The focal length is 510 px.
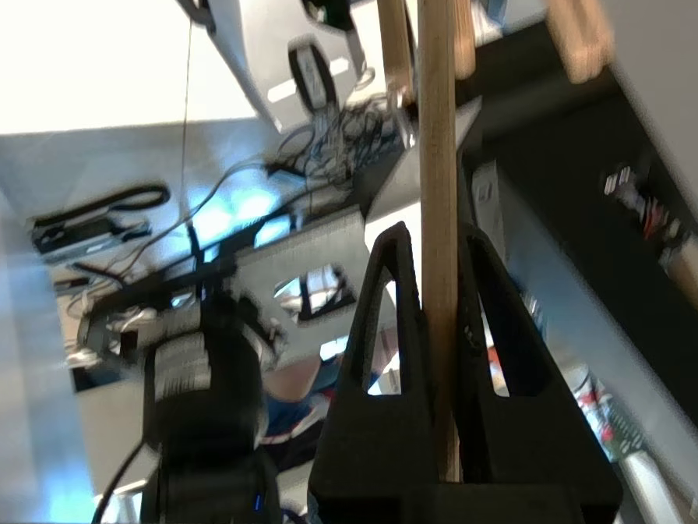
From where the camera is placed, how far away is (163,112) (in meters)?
1.10

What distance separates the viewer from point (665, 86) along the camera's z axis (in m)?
0.15

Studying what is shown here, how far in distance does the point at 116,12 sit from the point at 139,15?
0.03 metres

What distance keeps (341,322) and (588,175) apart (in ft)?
0.75

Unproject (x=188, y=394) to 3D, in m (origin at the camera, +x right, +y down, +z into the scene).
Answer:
(-0.107, 0.088, 0.343)

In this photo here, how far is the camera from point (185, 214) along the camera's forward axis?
153.6 centimetres

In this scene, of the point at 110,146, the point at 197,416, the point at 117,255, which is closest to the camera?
the point at 197,416

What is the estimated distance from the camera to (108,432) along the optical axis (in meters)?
2.28

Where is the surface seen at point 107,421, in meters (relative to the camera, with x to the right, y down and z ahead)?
(-1.084, 0.715, 2.320)

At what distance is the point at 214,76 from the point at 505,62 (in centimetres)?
80.0

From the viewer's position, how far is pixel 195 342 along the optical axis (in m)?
0.36

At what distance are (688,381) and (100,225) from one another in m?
1.44

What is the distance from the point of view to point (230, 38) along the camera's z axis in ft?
2.13

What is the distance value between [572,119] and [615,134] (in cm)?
3.0

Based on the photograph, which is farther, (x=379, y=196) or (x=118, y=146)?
(x=118, y=146)

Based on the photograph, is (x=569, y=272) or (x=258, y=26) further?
(x=258, y=26)

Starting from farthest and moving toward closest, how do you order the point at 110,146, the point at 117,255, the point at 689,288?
the point at 117,255 > the point at 110,146 > the point at 689,288

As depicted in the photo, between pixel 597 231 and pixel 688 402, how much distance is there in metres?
0.10

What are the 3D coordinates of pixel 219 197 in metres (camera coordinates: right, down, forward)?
(-0.379, -0.189, 1.506)

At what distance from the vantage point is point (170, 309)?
14.66 inches

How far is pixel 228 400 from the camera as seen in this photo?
13.57 inches

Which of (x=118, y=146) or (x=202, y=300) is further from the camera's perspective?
(x=118, y=146)

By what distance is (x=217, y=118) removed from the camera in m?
1.17
